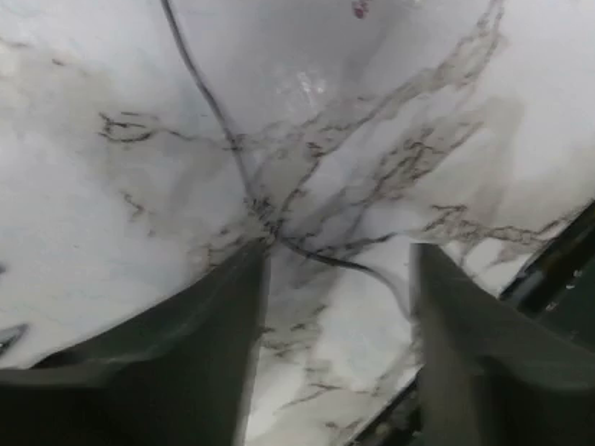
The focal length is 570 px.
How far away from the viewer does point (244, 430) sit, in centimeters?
Roughly 18.0 centimeters.
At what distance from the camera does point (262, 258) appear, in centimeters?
It's about 15.7 centimeters away.
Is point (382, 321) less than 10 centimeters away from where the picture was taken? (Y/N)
N.
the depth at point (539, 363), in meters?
0.069 meters, roughly.
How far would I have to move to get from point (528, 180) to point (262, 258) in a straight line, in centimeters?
9.3 centimeters or so.
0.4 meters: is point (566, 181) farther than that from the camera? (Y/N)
N.
